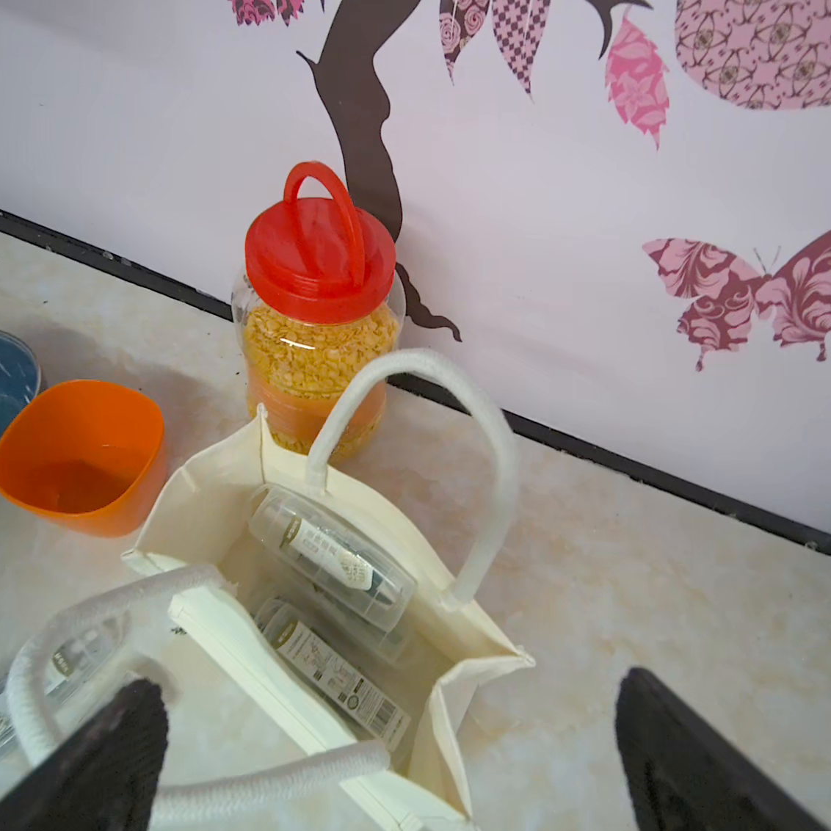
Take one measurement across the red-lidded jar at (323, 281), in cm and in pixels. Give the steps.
True size ≈ 15.1 cm
Opposite edges: (247, 372), (377, 219)
Size in pixels = √((377 - 247)² + (372 - 219)²) = 201 px
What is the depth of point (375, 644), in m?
0.36
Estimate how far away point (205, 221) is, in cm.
53.5
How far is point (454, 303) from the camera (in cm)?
51.7
